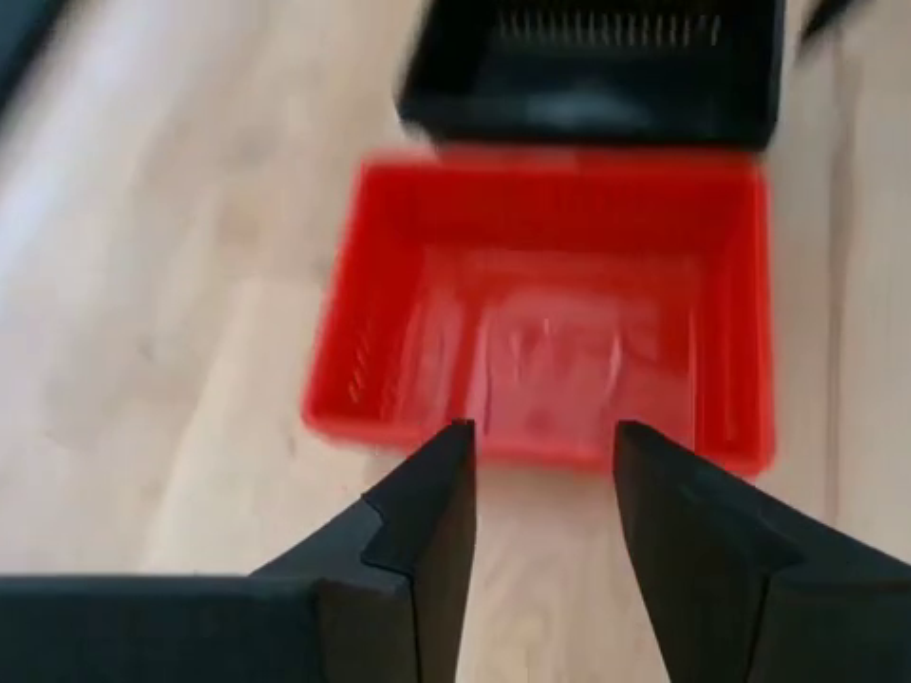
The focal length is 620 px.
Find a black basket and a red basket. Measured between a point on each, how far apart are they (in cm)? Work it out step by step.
Black basket: pixel (627, 73), depth ~ 33.0 cm
Red basket: pixel (547, 304), depth ~ 27.9 cm
Gap in the image plane ~ 13.7 cm
Depth gap = 33.0 - 27.9 = 5.1 cm
Total distance = sqrt(gap in the image plane**2 + depth gap**2) = sqrt(13.7**2 + 5.1**2) = 14.6 cm
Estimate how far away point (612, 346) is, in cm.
27.1
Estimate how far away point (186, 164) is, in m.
0.36
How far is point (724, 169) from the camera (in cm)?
22.3
